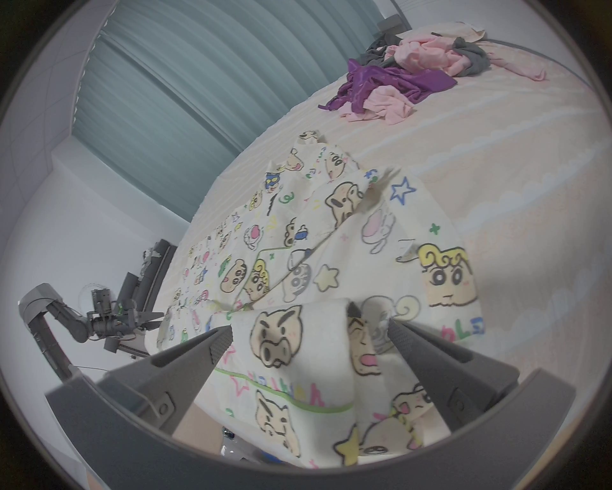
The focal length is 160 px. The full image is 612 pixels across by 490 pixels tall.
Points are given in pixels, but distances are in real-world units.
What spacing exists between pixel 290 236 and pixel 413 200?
0.455 ft

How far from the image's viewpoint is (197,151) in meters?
1.383

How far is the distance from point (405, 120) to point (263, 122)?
148.1 cm

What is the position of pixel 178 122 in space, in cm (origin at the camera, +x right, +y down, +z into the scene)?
(-122.3, -117.9, 110.9)

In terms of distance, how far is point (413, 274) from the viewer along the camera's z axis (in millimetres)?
94

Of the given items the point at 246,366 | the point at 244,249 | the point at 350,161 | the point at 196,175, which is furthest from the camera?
the point at 196,175

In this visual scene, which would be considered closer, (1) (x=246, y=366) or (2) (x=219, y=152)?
(1) (x=246, y=366)

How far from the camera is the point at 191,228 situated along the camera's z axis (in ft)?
2.650

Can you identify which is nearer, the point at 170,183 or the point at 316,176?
the point at 316,176

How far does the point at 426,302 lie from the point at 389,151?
176mm

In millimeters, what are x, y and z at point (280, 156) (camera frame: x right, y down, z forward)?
(-65, -231, 401)

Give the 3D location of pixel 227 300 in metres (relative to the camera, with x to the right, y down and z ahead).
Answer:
(-0.106, 0.075, 0.205)

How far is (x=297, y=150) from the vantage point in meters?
0.238

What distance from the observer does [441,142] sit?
5.01 inches

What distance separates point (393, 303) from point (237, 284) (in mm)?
200

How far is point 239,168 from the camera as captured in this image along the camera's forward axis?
0.739 metres

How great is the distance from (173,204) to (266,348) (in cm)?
261.2

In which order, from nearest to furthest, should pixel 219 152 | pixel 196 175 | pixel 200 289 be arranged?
1. pixel 200 289
2. pixel 219 152
3. pixel 196 175

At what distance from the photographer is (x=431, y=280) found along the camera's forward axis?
0.276 feet

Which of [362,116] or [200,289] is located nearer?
[362,116]

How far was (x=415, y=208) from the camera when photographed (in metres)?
0.109

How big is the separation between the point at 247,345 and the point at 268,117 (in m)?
1.634

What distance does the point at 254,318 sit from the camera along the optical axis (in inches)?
4.67
